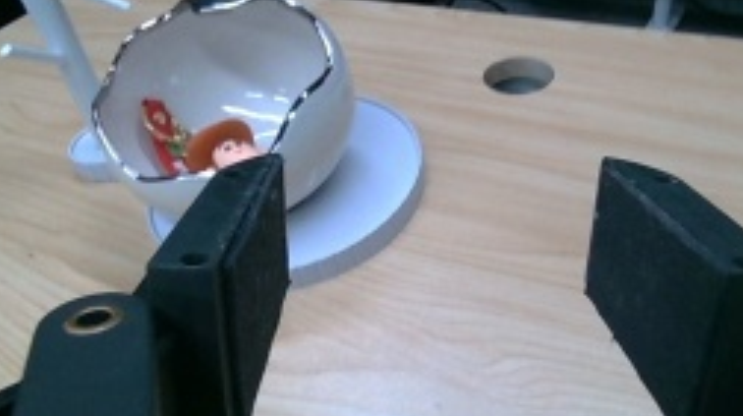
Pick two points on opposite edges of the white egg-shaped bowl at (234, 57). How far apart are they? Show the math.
Real size ≈ 13.8 cm
Opposite edges: (91, 110), (353, 89)
Size in the image = √((353 - 91)² + (110 - 89)²) = 263 px
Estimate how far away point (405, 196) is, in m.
0.354
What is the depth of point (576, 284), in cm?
30.9
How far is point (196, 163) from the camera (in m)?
0.356
